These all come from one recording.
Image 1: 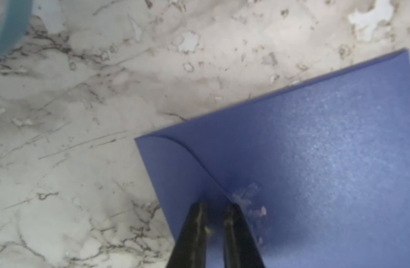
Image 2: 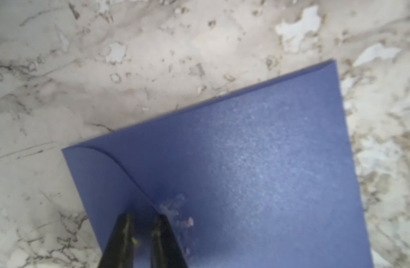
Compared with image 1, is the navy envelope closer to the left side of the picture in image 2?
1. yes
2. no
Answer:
1
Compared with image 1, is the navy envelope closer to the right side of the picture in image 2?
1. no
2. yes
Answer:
1
